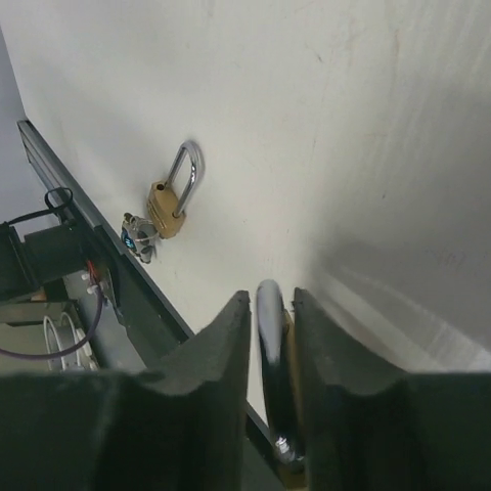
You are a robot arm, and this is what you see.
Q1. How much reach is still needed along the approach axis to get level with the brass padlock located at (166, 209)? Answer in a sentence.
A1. Measured along the approach axis, the fingertips are short of the brass padlock located at (166, 209) by 96 millimeters.

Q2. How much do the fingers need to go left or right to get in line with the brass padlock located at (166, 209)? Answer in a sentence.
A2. The side-to-side move that centers the gripper on the brass padlock located at (166, 209) is 67 millimeters left.

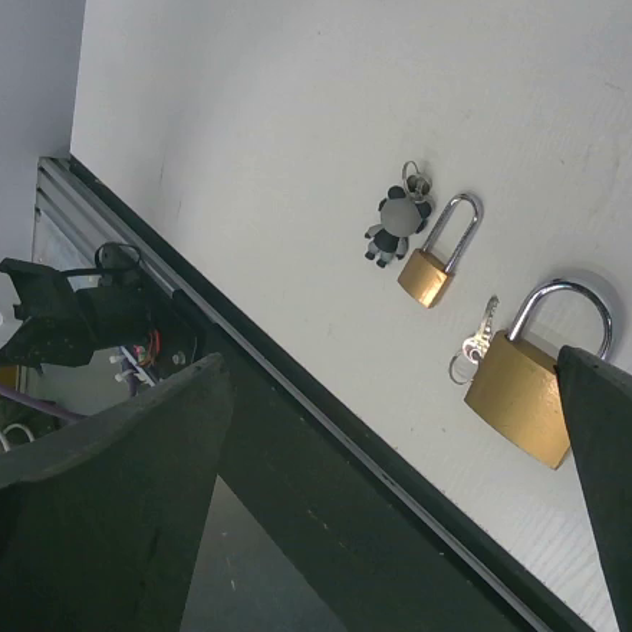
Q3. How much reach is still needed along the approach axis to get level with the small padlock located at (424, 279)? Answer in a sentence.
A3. Measured along the approach axis, the fingertips are short of the small padlock located at (424, 279) by 148 millimeters.

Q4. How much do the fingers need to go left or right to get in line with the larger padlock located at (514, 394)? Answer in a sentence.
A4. The side-to-side move that centers the gripper on the larger padlock located at (514, 394) is 66 millimeters right.

